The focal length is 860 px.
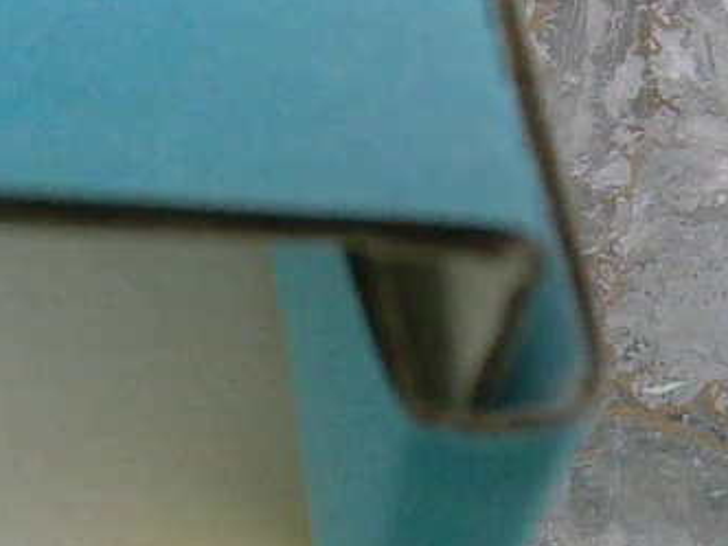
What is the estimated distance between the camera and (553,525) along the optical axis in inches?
7.04

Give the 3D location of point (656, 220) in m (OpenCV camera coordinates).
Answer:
(0.068, -0.012, 0.199)

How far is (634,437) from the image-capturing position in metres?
0.187

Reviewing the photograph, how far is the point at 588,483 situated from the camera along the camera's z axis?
0.182 metres

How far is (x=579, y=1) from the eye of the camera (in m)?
0.206

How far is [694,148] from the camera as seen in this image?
0.206 metres

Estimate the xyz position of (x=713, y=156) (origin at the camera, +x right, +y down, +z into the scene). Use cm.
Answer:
(8.4, -2.8, 20.7)

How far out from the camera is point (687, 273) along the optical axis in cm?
19.9

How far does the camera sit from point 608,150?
0.200 meters

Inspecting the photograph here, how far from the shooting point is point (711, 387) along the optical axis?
0.195 meters

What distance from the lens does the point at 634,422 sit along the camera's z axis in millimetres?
188
